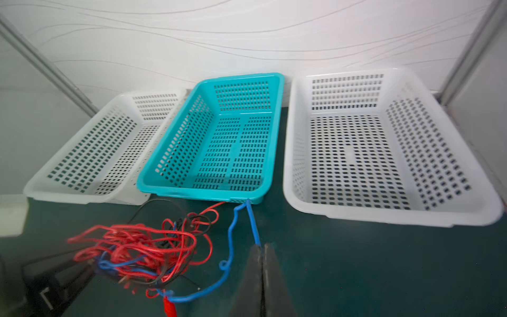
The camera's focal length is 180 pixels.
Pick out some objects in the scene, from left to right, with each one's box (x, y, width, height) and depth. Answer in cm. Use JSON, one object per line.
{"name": "white plastic basket", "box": [24, 88, 162, 117], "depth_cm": 51.5}
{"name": "teal plastic basket", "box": [137, 73, 147, 130], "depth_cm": 50.4}
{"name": "white plastic basket", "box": [283, 68, 220, 159], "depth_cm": 40.8}

